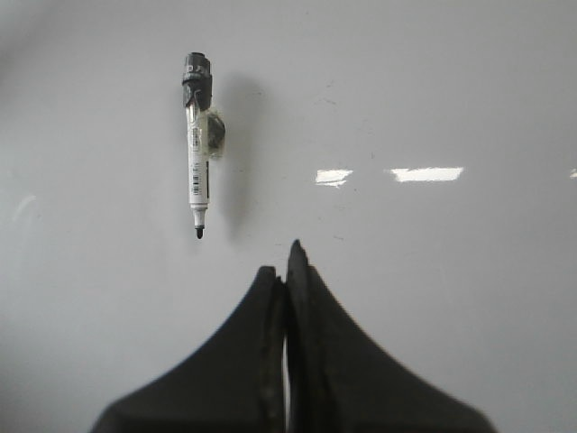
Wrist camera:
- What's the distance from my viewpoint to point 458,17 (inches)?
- Around 13.7 in.
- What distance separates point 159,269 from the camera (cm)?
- Around 33.8 cm.
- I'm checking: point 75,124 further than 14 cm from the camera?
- Yes.
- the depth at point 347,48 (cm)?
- Around 34.6 cm.
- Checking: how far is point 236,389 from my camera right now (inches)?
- Around 2.4 in.
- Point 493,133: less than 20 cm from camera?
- No.
